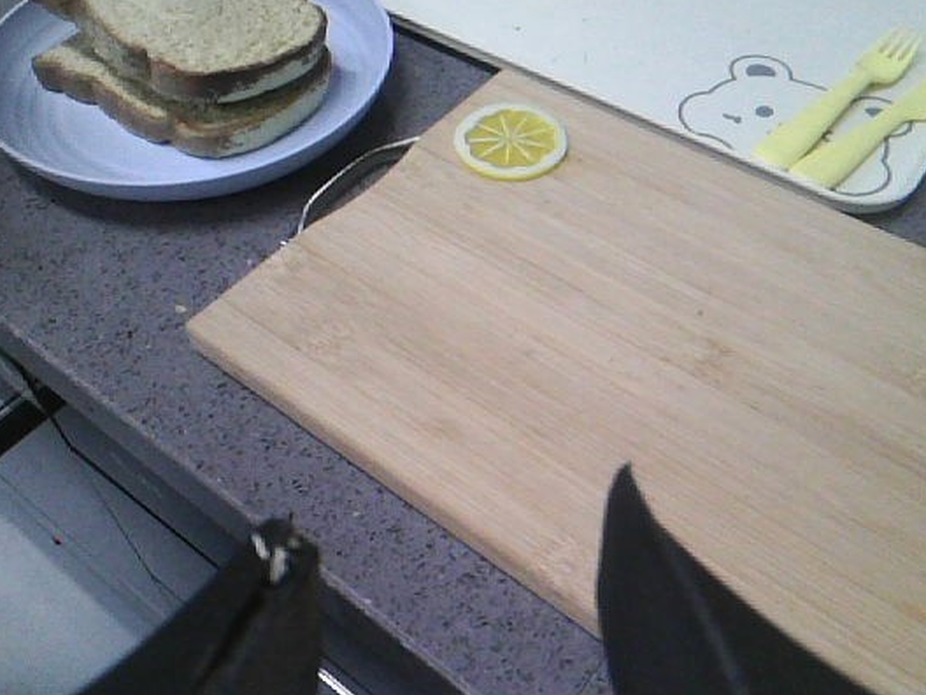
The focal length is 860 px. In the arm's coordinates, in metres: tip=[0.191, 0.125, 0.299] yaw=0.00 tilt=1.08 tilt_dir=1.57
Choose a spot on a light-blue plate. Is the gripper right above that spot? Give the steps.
Light-blue plate: pixel (58, 136)
Where the gripper would land: below the image
Gap right in the image ≈ -0.207 m
Gap up in the image ≈ 0.339 m
Image right, in the arm's axes = (cos(yaw), sin(yaw)) = (cos(0.00), sin(0.00)) = (1.000, 0.000)
Image up, in the arm's axes = (-sin(yaw), cos(yaw)) = (0.000, 1.000)
Move = gap right × image right + gap up × image up = -0.207 × (1.000, 0.000) + 0.339 × (0.000, 1.000) = (-0.207, 0.339) m
Goal = tip + move = (0.191, 0.125) + (-0.207, 0.339) = (-0.016, 0.464) m
Length of the move = √((-0.207)² + 0.339²) = 0.397 m
Lined up (within 0.02 m)? 0.397 ≥ 0.02, so no
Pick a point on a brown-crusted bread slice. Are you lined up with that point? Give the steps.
Brown-crusted bread slice: pixel (193, 18)
Where the gripper would land: below the image
Gap right in the image ≈ -0.126 m
Gap up in the image ≈ 0.362 m
Image right, in the arm's axes = (cos(yaw), sin(yaw)) = (cos(0.00), sin(0.00)) = (1.000, 0.000)
Image up, in the arm's axes = (-sin(yaw), cos(yaw)) = (0.000, 1.000)
Move = gap right × image right + gap up × image up = -0.126 × (1.000, 0.000) + 0.362 × (0.000, 1.000) = (-0.126, 0.362) m
Goal = tip + move = (0.191, 0.125) + (-0.126, 0.362) = (0.065, 0.487) m
Length of the move = √((-0.126)² + 0.362²) = 0.383 m
Lined up (within 0.02 m)? 0.383 ≥ 0.02, so no
